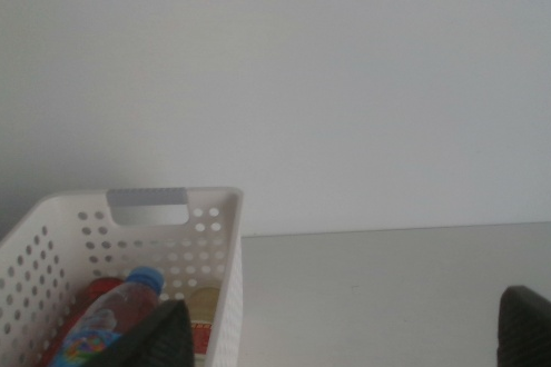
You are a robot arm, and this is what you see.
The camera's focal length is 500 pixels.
the blue cap located at [145, 274] L/R - Left.
TCP to the blue cap located at [145, 274] along tool axis - 31.3 centimeters.
